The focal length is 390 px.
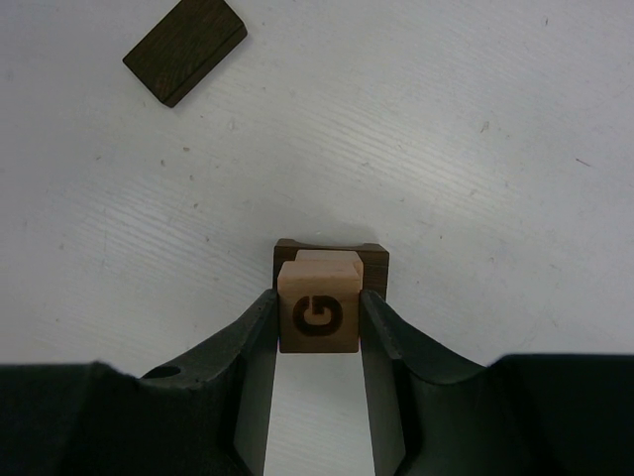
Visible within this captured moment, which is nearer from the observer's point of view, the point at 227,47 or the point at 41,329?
the point at 227,47

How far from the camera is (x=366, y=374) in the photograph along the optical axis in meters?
0.13

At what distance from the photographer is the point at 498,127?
21.0cm

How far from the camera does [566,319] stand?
23.3 cm

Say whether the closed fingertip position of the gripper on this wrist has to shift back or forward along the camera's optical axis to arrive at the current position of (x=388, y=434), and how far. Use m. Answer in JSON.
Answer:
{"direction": "back", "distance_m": 0.064}

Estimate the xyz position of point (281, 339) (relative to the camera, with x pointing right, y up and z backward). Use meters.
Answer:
(-0.016, -0.035, -0.143)

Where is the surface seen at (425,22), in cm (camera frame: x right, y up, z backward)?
(5.1, 11.4, -19.8)

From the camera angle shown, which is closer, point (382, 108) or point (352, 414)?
point (382, 108)

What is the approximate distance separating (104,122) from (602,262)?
0.29 metres

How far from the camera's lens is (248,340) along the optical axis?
94 millimetres

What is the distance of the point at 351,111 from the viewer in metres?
0.20

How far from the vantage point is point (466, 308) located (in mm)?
222

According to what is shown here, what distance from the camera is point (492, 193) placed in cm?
21.4

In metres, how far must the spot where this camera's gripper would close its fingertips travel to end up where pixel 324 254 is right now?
0.03

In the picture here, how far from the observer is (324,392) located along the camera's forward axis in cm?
22.6

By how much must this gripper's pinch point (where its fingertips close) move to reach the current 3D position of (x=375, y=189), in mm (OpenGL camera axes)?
(29, 47, -61)

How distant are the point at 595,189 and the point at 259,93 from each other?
0.20 meters

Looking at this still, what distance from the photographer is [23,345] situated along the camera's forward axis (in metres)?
0.22

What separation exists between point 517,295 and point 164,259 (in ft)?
0.66

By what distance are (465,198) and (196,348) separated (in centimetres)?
17.0

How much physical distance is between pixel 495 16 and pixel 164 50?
6.67 inches

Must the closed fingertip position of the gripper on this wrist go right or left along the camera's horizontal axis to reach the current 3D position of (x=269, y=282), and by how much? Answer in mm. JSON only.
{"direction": "left", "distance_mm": 29}

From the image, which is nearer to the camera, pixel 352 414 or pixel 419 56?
pixel 419 56

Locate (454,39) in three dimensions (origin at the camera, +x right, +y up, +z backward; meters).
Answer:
(0.067, 0.106, -0.200)

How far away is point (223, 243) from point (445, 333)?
135 millimetres
